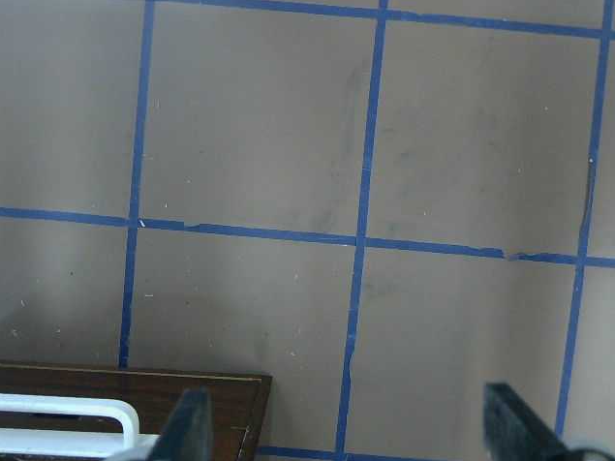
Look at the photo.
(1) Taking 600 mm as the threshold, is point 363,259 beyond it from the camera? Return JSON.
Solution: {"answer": false}
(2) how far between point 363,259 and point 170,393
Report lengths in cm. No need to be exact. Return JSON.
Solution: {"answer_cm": 24}
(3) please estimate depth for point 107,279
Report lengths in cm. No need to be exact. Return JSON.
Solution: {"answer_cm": 48}
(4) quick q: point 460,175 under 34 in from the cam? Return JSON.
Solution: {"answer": true}
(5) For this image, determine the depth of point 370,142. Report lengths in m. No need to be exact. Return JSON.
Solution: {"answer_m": 0.48}
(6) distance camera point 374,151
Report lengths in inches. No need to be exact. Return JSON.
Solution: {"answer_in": 19}
